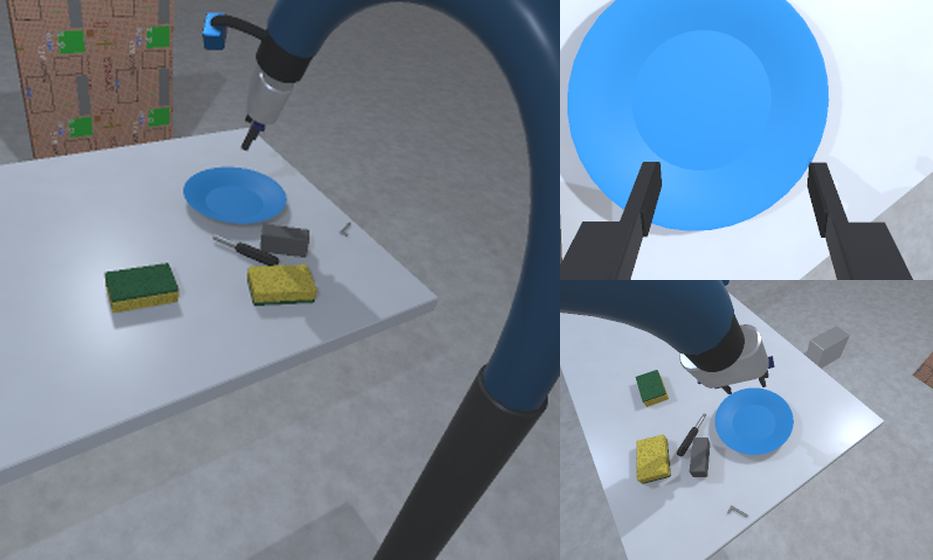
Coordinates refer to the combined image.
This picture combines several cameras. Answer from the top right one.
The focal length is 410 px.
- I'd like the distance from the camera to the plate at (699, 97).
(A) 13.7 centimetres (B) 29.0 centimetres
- B
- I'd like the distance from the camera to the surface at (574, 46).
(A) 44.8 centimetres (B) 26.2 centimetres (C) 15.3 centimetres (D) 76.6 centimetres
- B
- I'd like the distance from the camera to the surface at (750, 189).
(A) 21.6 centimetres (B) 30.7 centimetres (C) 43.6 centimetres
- B
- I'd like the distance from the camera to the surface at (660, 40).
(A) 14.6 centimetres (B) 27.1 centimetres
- B
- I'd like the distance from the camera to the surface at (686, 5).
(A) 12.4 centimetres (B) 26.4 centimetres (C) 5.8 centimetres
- B
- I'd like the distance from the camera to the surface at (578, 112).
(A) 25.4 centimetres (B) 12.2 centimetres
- A
